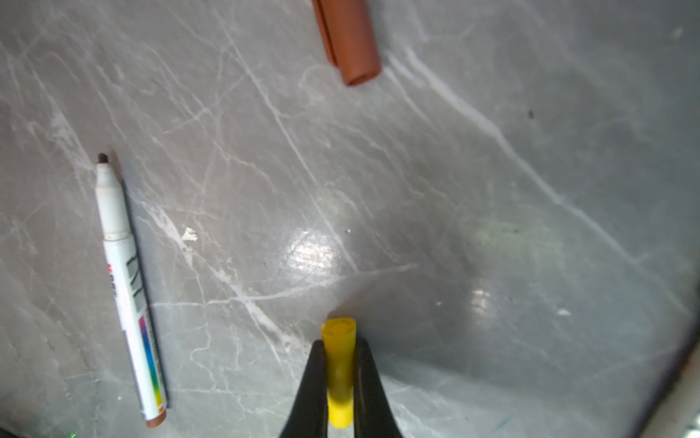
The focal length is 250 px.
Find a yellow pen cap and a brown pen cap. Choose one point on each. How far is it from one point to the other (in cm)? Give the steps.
Yellow pen cap: at (338, 360), depth ≈ 8.5 cm
Brown pen cap: at (350, 41), depth ≈ 6.2 cm
Gap across the image ≈ 8.8 cm
Depth gap = 8.5 - 6.2 = 2.3 cm
Straight-line distance = √(gap across the image² + depth gap²) = √(8.8² + 2.3²) = 9.1 cm
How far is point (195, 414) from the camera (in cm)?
13.3
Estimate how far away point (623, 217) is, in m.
0.066
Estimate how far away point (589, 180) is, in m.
0.065
